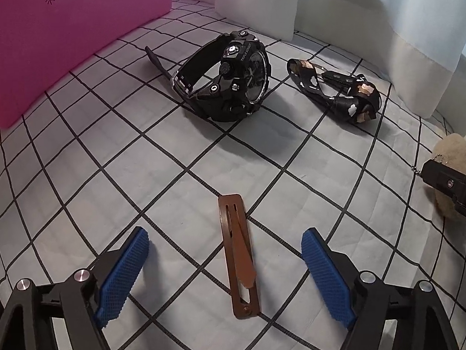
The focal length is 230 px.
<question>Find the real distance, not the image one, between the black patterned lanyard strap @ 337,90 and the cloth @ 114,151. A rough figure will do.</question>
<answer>20 centimeters</answer>
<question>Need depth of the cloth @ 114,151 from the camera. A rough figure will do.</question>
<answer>15 centimeters</answer>
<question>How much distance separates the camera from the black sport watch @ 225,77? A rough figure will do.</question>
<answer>13 centimeters</answer>
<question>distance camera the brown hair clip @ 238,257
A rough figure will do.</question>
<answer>11 centimeters</answer>
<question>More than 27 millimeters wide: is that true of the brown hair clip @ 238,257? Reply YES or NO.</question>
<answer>NO</answer>
